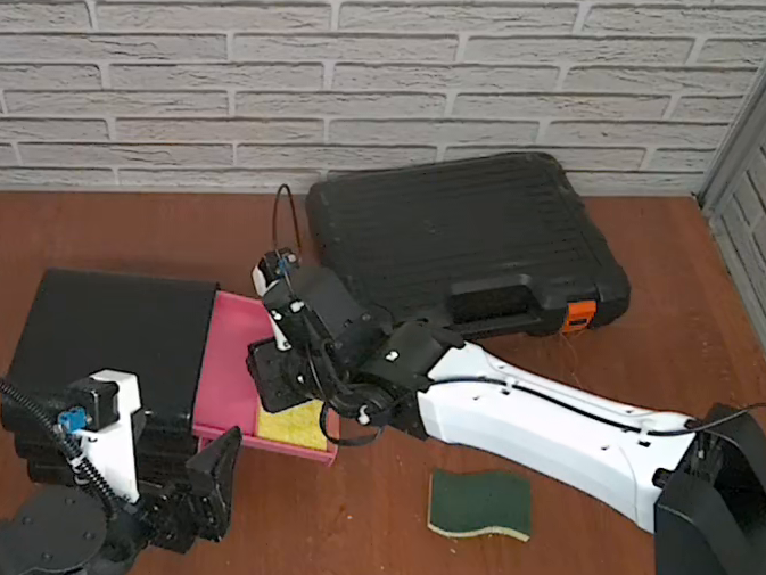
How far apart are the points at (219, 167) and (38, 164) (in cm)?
27.1
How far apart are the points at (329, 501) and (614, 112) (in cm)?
68.9
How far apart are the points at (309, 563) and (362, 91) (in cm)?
62.7
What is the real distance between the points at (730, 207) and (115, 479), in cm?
106.1
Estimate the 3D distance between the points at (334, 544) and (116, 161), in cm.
64.7
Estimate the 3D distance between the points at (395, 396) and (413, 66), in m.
0.639
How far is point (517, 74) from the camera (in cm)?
112.1
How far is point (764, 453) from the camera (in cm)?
50.4
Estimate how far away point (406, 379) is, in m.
0.612
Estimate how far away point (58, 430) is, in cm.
55.9
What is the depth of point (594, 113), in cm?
117.3
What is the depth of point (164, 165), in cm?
124.5
